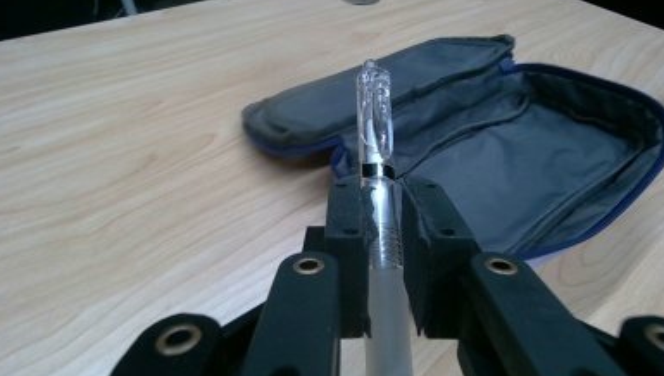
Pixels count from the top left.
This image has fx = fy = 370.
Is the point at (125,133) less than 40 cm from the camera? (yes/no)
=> Yes.
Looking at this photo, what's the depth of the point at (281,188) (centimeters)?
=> 24.4 cm.
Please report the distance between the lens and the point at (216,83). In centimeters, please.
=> 32.5 cm.
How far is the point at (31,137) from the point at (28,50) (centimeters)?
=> 14.1 cm.
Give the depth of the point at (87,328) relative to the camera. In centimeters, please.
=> 18.1 cm.
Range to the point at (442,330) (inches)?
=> 3.1 in.
